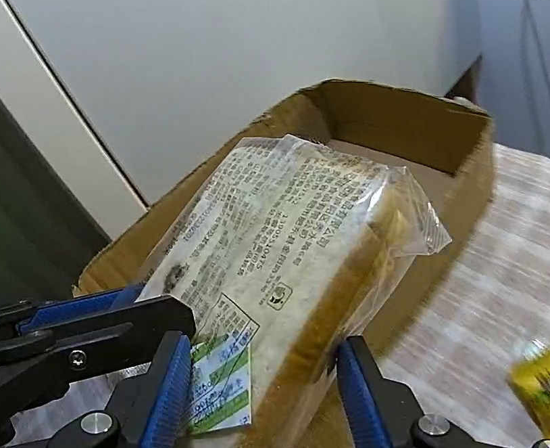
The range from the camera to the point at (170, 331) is 12.6 cm.
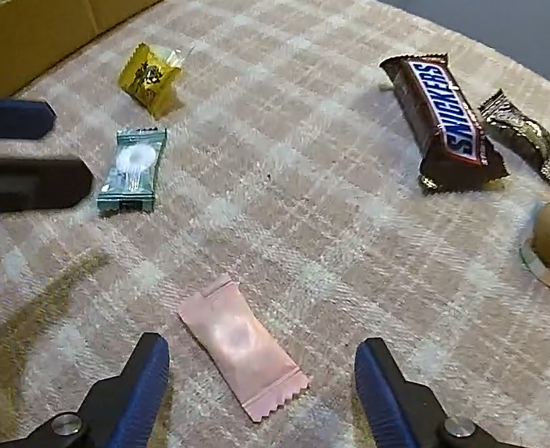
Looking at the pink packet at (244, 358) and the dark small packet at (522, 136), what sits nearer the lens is the pink packet.
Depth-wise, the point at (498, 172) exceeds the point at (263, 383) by 3.8 cm.
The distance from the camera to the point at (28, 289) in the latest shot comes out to 14.6 cm.
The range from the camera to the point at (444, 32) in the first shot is 54.5 cm.
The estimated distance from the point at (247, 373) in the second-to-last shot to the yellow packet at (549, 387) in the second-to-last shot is 15.7 cm.
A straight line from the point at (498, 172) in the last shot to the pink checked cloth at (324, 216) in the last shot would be 8.1 cm long.
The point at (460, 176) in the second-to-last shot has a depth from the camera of 20.6 cm.
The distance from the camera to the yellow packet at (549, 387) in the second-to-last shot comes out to 16.0 cm.
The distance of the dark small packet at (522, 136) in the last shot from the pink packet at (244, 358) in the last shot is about 16.2 cm.
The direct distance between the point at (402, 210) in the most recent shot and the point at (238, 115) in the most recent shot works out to 9.0 cm.
